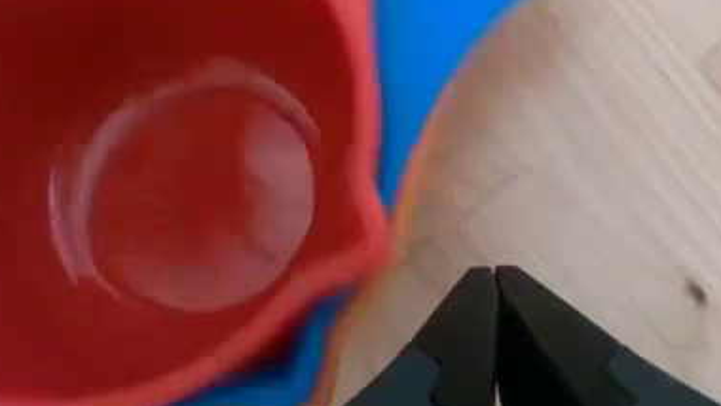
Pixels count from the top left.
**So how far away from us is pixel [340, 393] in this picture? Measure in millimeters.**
139 millimeters

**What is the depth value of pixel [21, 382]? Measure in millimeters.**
86 millimeters

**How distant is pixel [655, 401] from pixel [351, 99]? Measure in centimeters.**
5.3 centimeters

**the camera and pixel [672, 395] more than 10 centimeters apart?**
no

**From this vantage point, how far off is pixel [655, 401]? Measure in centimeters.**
5.8 centimeters

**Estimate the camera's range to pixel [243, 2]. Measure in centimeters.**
10.4 centimeters

